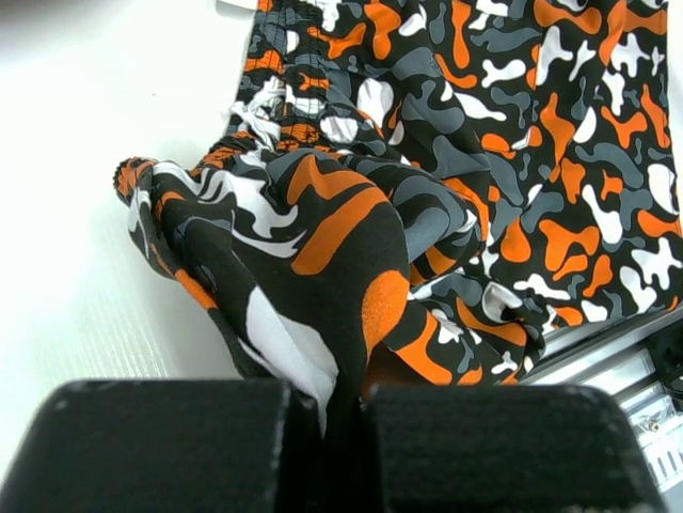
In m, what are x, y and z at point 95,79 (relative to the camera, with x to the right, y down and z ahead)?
(-0.171, -0.122, 0.291)

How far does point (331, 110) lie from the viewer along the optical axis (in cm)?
31.2

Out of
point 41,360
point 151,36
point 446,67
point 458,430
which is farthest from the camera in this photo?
point 446,67

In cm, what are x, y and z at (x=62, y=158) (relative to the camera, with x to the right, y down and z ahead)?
(-18.5, -6.4, 27.8)

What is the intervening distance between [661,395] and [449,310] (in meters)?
0.21

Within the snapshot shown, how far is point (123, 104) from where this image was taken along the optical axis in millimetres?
292

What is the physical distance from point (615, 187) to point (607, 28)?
0.14 meters

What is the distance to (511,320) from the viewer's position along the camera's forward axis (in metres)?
0.30

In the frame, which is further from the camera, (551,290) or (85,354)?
(551,290)

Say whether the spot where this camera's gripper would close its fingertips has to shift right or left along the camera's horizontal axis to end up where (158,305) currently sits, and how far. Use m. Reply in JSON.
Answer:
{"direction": "left", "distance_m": 0.119}

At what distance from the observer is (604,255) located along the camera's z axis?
1.170 ft

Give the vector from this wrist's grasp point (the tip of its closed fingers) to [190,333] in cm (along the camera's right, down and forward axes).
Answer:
(-9.8, 3.5, 12.9)

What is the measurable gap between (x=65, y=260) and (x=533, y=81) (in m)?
0.39

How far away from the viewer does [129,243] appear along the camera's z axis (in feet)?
0.91

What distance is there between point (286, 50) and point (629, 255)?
0.34 meters

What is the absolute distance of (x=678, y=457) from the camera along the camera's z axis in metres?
0.35

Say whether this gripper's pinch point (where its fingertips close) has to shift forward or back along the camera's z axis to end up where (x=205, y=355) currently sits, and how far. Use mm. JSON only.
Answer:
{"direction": "forward", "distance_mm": 129}

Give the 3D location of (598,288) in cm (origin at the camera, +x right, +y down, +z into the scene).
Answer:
(21.7, 2.8, 34.8)

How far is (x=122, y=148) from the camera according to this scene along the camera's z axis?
0.29 metres

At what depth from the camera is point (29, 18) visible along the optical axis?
28.8 cm

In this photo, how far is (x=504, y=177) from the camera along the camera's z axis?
1.106 feet

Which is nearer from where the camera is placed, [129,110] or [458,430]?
[458,430]

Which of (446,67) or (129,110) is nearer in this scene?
(129,110)

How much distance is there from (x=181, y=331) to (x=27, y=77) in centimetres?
20.0

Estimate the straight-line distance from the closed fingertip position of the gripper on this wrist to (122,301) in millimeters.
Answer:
187

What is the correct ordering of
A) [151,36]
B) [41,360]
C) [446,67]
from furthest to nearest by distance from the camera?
[446,67] > [151,36] > [41,360]

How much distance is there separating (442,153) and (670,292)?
0.25 meters
